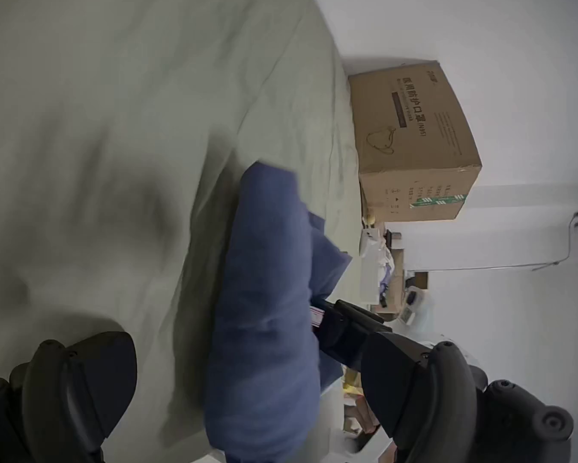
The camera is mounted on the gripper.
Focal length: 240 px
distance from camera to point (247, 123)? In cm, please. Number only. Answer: 18.1
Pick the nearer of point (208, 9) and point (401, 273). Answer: point (208, 9)
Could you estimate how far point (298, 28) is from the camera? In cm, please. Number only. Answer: 34.9
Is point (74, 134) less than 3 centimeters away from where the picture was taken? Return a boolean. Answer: False
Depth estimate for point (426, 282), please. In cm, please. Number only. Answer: 283.6
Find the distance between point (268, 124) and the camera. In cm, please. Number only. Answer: 21.5
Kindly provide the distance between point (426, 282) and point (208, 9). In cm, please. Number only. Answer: 338.4
